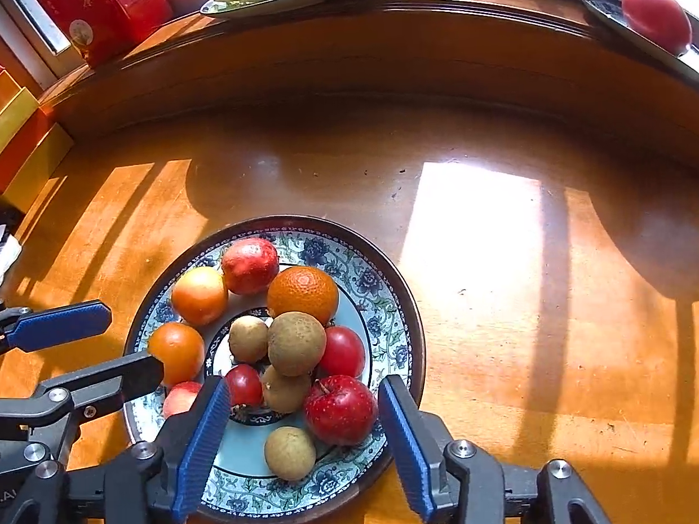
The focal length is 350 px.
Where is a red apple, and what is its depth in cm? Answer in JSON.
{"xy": [340, 409], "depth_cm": 13.6}
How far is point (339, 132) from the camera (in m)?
0.265
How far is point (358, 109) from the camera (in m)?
0.274
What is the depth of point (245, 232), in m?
0.218
